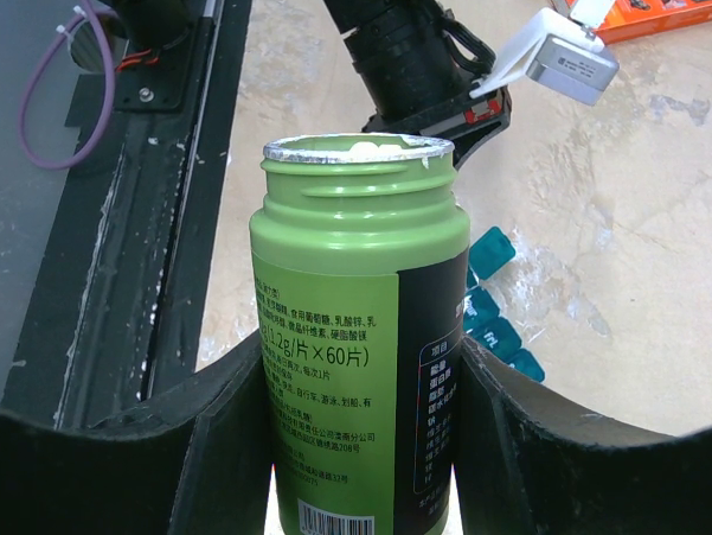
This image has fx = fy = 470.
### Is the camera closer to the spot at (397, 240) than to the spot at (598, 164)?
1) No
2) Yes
2)

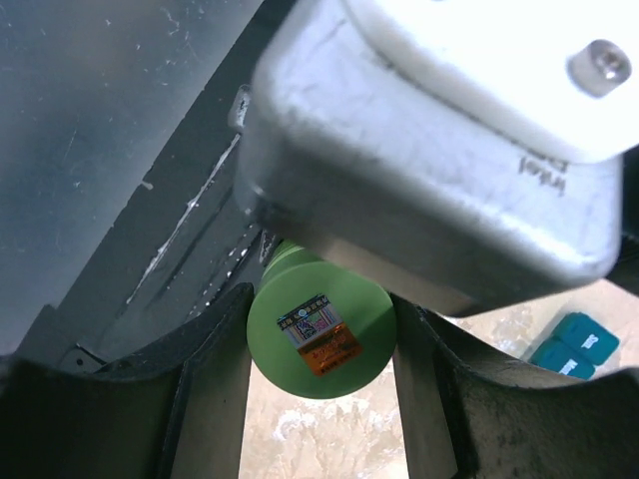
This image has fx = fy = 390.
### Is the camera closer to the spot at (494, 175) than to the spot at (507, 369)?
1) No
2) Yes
2)

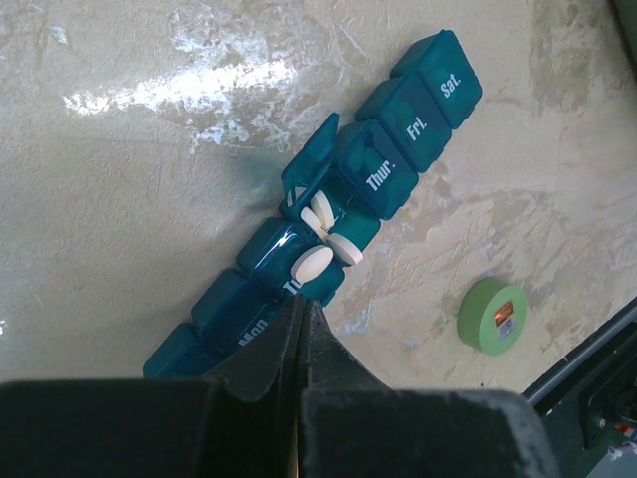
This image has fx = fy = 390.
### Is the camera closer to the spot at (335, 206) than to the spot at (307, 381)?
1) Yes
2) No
2)

